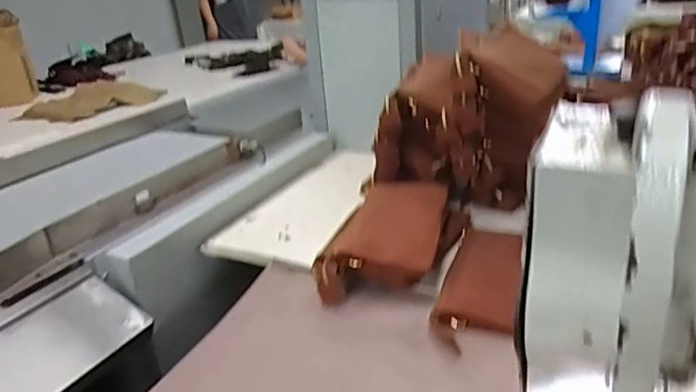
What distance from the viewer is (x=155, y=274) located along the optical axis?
0.880 meters

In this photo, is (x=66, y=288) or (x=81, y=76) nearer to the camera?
(x=66, y=288)

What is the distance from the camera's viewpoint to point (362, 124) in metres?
1.327

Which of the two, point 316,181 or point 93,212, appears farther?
point 316,181

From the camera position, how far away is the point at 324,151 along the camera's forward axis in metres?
1.305

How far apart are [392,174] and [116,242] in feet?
1.593

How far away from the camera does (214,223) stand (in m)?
0.969

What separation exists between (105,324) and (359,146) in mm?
751

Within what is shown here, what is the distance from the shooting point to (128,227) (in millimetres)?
916

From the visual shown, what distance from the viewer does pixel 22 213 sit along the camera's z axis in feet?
3.685

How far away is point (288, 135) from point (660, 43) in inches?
52.43

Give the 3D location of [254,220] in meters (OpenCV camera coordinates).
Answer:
(-0.184, 0.049, 1.059)

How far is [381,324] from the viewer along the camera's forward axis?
723 millimetres

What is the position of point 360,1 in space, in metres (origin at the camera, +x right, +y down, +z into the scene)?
(0.029, -0.448, 1.212)

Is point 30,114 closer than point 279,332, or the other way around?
point 279,332

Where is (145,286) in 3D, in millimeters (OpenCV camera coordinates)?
(-323, 145, 869)

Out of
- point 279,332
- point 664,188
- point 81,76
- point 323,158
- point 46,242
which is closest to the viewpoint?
point 664,188

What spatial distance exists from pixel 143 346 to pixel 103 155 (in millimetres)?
592

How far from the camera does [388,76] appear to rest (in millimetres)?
1281

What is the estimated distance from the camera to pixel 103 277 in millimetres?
847

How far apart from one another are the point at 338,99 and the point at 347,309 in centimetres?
70.1

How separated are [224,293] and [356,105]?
57.3 centimetres

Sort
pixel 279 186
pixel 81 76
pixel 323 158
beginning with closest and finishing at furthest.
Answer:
1. pixel 279 186
2. pixel 323 158
3. pixel 81 76
